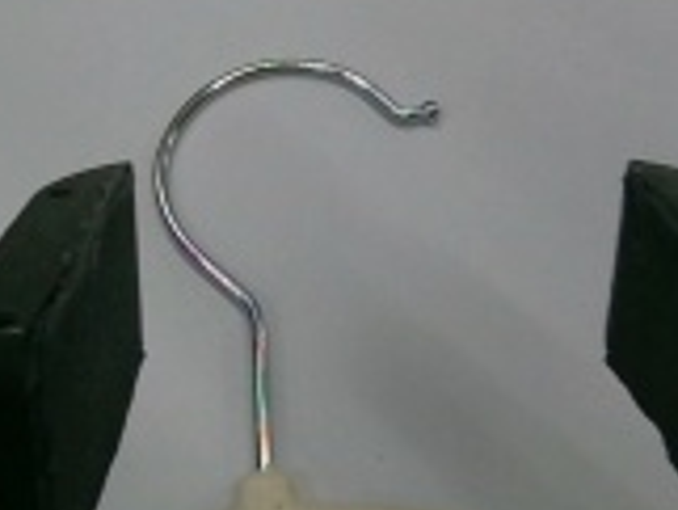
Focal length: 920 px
So how far away from us is the spot at pixel x=343, y=52 in this picture? Tell me briefly.
Roughly 6.9 inches.
From this vantage point, how far off is the spot at pixel x=595, y=145? Tell me briefly.
6.6 inches, roughly.
Please verify whether the lens is less than 3 inches from the spot at pixel x=448, y=115. (Y/N)
N
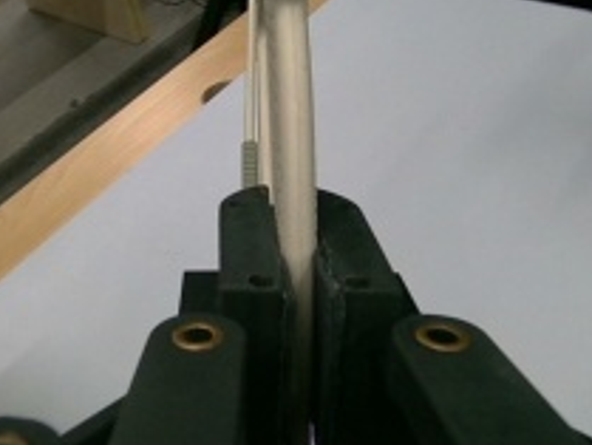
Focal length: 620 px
So how far away from us is the spot at pixel x=77, y=270 in this picture? Tell me briefly.
Roughly 18.0 inches.
From this vantage point, how far off is the spot at pixel x=12, y=386? Tell me briefly.
15.5 inches, roughly.
Please verify whether the lens is less than 40 inches from the spot at pixel x=573, y=267. (Y/N)
Y
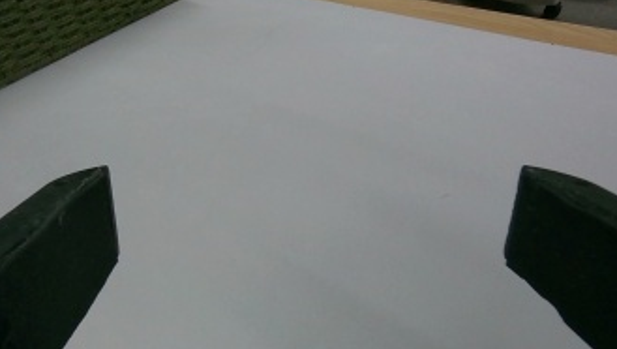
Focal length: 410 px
So how far away from us is the spot at pixel x=98, y=325 in this picture? Tell me briefly.
Roughly 8.0 inches.
From this vantage point, how far off is the spot at pixel x=497, y=126? Tell me briefly.
11.8 inches, roughly.
Please verify whether the lens is less than 2.3 inches from the spot at pixel x=576, y=197. (Y/N)
N
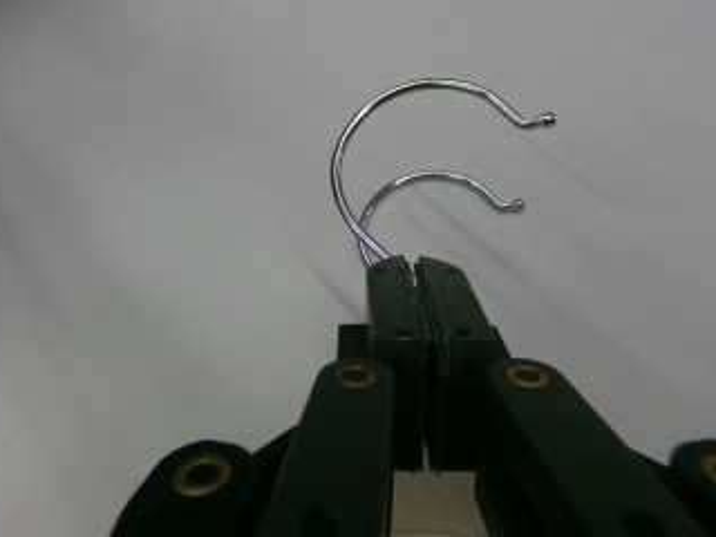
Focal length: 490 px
So how far away from us is the spot at pixel x=522, y=240 in this picture? Tell me briefly.
Roughly 5.7 inches.
From this vantage point, how far off is the spot at pixel x=61, y=502? Tell me briefly.
5.1 inches, roughly.
Please verify whether the lens is less than 2.9 inches from the spot at pixel x=318, y=300. (Y/N)
N
